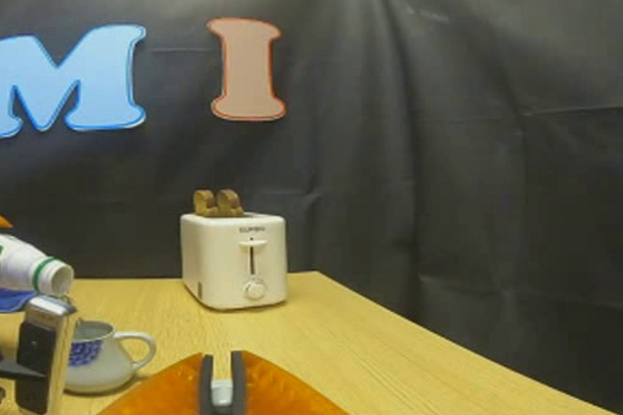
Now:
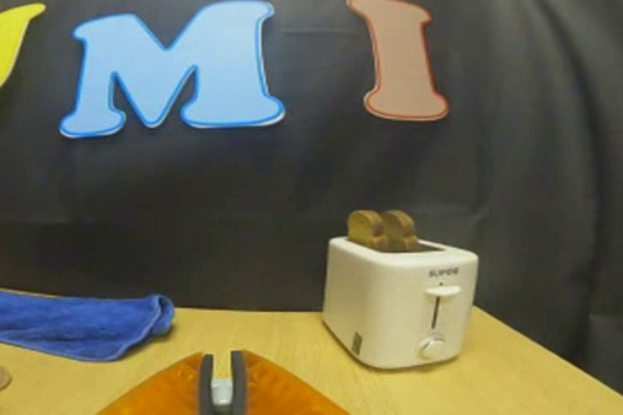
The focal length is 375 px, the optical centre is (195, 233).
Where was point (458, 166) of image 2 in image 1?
[298, 154]
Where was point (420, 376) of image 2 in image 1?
[252, 316]
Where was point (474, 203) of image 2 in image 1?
[309, 186]
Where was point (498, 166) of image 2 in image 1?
[338, 152]
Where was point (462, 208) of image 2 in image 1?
[299, 190]
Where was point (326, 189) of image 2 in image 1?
[178, 177]
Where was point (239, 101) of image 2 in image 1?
[110, 109]
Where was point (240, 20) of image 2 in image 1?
[117, 42]
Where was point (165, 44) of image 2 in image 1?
[56, 63]
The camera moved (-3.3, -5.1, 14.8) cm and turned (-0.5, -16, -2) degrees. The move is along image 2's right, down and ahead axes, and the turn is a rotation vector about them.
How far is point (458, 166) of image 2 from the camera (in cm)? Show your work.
Same point in image 1: (298, 154)
Lens distortion: too large to triangulate
Estimated depth: about 48.8 cm
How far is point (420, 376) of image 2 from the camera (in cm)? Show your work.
Same point in image 1: (252, 316)
Lens distortion: too large to triangulate
Estimated depth: about 33.6 cm
